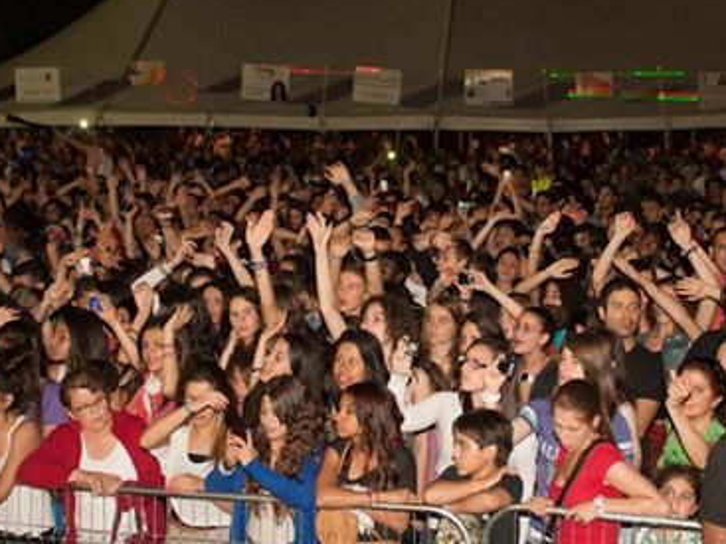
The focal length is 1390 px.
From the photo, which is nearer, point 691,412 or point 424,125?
point 691,412

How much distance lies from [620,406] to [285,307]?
225cm

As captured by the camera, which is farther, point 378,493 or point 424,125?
point 424,125

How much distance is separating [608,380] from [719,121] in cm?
1426

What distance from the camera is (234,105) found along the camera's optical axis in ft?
66.1

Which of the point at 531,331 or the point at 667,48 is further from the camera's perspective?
the point at 667,48

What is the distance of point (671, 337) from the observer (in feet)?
24.8

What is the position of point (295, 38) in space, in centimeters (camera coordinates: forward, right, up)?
(2124, -103, 357)

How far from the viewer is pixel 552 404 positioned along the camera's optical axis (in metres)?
5.13

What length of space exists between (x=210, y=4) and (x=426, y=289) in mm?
13671

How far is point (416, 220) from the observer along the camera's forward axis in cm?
1185

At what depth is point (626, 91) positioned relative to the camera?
19.9 meters

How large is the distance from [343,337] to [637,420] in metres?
1.40

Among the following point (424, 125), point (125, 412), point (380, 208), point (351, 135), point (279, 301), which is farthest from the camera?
point (351, 135)

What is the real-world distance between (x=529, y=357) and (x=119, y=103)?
14486 millimetres

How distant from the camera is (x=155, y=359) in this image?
254 inches

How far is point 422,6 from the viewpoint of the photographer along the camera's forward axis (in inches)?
827

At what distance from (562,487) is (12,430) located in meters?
2.17

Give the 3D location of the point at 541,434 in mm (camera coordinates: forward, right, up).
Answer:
(5574, 714, -649)

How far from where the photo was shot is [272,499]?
194 inches

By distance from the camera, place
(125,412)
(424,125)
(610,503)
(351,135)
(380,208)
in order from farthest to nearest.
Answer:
(351,135) > (424,125) > (380,208) > (125,412) > (610,503)

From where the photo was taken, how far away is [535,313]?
6.48 meters

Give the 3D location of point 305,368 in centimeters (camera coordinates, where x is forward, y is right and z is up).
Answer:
(573, -23, -39)
